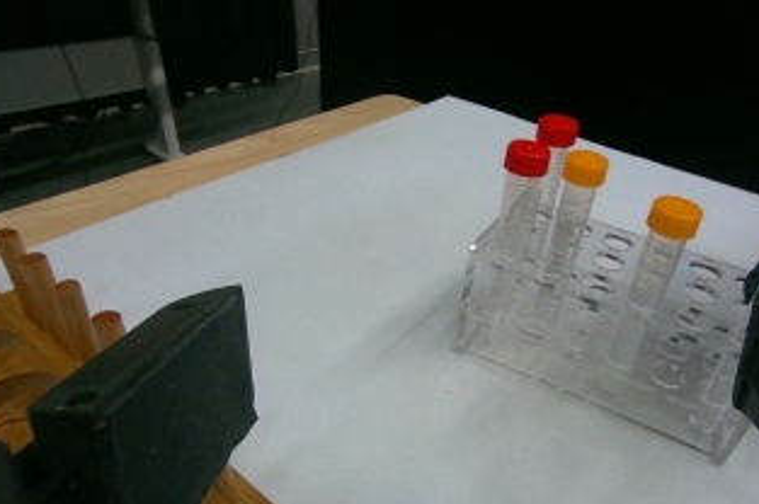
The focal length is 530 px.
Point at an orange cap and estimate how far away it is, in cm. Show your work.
Pixel: (672, 219)
Opposite edges: (651, 209), (697, 224)
Size in the image = √((697 − 651)² + (224 − 209)²) = 48 px
Actual size ≈ 1.9 cm
Depth = focal length × actual size ÷ size in the image = 530 × 1.9 ÷ 48 = 21.0 cm
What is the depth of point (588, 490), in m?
0.247
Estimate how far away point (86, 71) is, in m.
1.496
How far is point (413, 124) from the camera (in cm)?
59.9
